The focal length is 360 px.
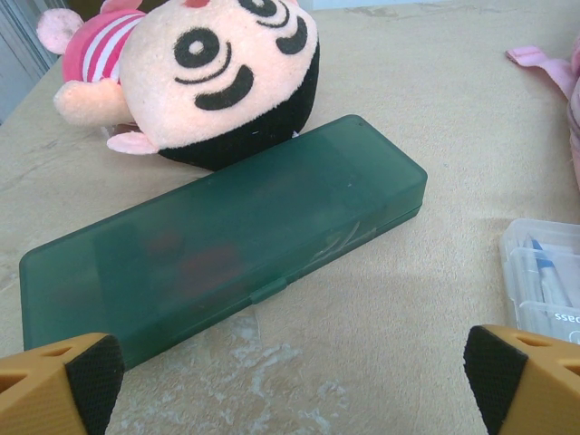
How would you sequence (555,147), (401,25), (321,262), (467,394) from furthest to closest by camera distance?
(401,25) → (555,147) → (321,262) → (467,394)

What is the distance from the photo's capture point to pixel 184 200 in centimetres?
18.1

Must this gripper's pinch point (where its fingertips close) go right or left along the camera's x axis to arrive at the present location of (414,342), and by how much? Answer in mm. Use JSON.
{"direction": "right", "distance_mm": 53}

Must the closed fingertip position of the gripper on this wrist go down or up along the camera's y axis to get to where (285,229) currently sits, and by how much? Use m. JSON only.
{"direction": "up", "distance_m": 0.029}

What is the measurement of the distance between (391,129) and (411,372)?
0.160 meters

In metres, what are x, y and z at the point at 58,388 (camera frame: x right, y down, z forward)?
(-0.046, 0.034, 0.071)

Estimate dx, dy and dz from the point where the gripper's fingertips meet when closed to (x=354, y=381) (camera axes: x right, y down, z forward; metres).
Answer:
(0.026, 0.033, 0.053)

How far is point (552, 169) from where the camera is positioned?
20.9cm

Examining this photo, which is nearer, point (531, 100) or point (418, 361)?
point (418, 361)

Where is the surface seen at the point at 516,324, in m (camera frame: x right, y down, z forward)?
(0.100, 0.047, 0.154)

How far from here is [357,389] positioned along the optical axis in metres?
0.144

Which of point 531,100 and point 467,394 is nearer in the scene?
point 467,394

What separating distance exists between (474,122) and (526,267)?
0.115m

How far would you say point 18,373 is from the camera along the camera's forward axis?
0.232ft

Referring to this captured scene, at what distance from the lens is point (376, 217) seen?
17.4 cm

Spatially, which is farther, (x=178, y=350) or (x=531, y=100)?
(x=531, y=100)

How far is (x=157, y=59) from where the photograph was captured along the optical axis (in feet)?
0.571

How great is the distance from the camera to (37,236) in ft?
0.692

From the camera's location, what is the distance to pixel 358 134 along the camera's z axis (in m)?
0.201

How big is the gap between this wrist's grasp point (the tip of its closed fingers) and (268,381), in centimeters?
6.6

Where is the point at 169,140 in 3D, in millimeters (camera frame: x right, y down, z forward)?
(-60, -40, 182)

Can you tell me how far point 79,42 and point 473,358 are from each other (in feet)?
0.802

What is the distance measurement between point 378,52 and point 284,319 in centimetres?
25.6

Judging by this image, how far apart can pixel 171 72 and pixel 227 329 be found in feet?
0.417

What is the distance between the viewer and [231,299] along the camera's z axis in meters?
0.158

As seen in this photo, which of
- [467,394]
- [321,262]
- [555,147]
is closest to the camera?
[467,394]

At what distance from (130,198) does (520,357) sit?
0.702ft
